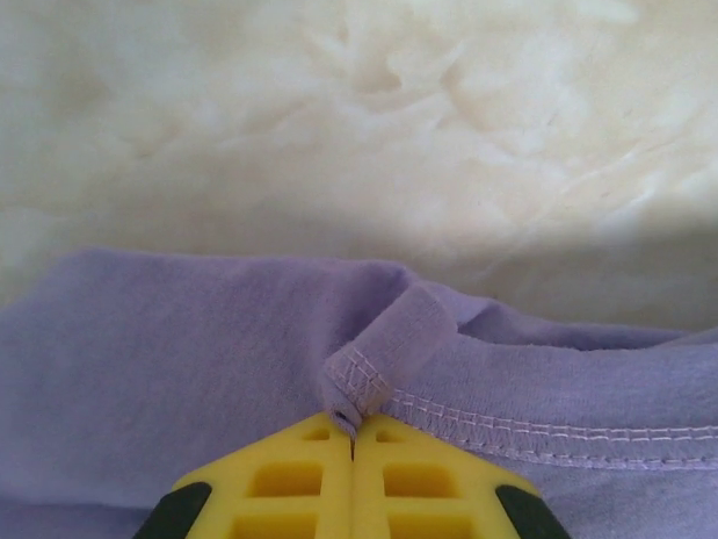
How far does point (490, 264) lie from the point of view of this shot, in centimetres? Just the number.
Answer:
13.7
How far does point (370, 379) lie from the point of view of this shot, in centimetres? Just the number.
Answer:
9.4
How far does point (299, 209) lie from the point of view of this shot, in centimetres? Just the number.
Answer:
14.1
How far does point (167, 414) lie from the point of view of this shot, in centimetres? Just the number.
Answer:
12.5
How far does point (717, 100) lie from the point of view of this shot, in centimetres? Just the number.
Answer:
13.0
How far does point (597, 106) lie from the point of view of this shot, in centimetres? Just the number.
Answer:
13.3
Quick check: how far is point (370, 379) from point (490, 264), in centimetres? Just the number.
Answer:
6.2
